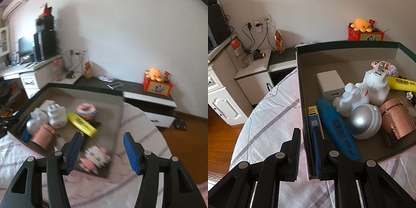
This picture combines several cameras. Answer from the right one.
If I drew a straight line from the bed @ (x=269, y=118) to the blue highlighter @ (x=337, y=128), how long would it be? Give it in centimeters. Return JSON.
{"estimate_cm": 11.0}
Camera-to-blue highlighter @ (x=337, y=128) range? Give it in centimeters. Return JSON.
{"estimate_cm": 14.6}
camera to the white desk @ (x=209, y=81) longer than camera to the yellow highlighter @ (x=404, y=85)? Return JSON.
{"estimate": true}
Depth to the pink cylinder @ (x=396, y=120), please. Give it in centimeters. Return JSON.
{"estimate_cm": 12.0}
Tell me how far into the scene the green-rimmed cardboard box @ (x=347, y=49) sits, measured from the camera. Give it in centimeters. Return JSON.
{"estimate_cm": 24.4}
